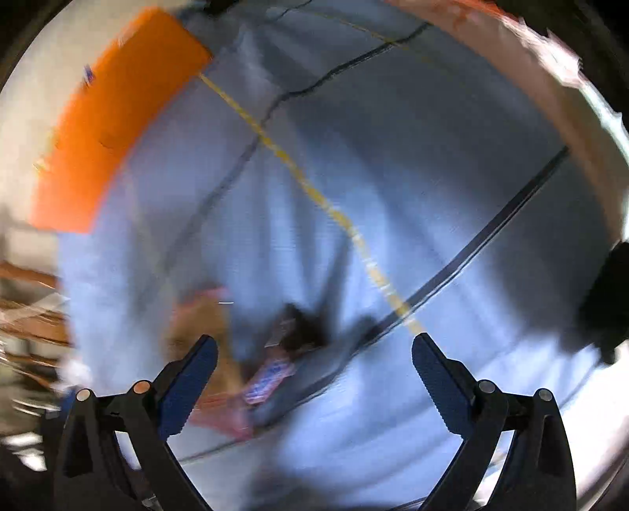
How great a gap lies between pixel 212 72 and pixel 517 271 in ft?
1.48

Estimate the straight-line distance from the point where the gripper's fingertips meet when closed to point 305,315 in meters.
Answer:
0.07

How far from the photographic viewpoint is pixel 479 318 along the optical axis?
0.517 feet

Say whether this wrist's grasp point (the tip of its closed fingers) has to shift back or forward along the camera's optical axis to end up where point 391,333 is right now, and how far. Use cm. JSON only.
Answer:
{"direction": "forward", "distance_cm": 4.9}

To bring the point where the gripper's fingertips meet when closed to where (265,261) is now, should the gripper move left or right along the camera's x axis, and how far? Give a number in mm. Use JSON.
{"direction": "left", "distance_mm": 45}

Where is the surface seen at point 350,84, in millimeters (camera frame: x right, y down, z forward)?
(34, -178, 190)

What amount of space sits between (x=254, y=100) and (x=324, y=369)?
0.29 m

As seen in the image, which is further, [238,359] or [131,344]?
[131,344]

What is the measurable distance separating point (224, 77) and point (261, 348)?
0.35 m

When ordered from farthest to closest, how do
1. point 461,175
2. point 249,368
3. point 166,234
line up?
point 166,234 → point 249,368 → point 461,175

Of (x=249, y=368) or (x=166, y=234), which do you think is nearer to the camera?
(x=249, y=368)

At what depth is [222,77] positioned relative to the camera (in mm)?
248

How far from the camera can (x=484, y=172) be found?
153mm

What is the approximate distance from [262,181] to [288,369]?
6.77 inches

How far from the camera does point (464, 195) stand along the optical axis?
159mm

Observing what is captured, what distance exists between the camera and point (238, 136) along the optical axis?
0.23 m

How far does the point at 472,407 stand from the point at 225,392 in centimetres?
21.3

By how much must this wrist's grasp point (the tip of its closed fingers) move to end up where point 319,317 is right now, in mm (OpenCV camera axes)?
(2, 6, 65)

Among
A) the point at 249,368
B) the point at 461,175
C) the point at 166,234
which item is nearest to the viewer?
the point at 461,175

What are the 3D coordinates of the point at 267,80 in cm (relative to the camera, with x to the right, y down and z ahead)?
(-5.7, -21.9, 22.3)

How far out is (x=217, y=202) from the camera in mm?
232

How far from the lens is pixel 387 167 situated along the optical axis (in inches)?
7.09

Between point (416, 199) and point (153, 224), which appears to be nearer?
point (416, 199)

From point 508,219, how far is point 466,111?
0.11 meters

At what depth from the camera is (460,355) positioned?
16.1 cm

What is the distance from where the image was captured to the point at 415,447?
0.541 ft

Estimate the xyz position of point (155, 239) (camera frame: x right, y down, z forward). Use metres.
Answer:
(-0.209, -0.033, 0.266)
